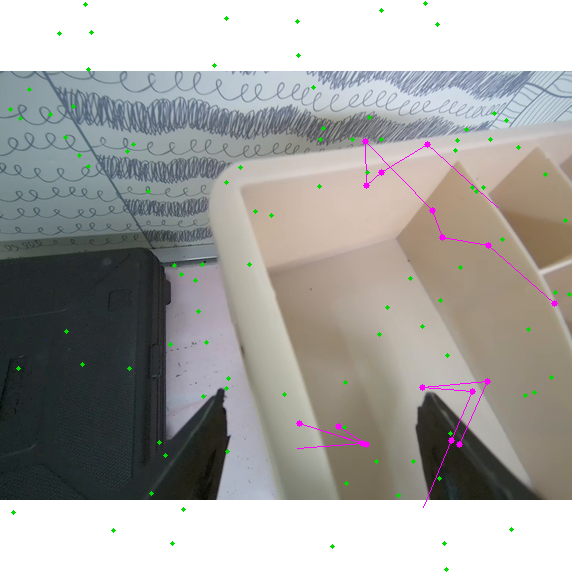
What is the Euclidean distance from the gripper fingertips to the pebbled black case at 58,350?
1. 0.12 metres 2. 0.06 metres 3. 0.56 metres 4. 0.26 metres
4

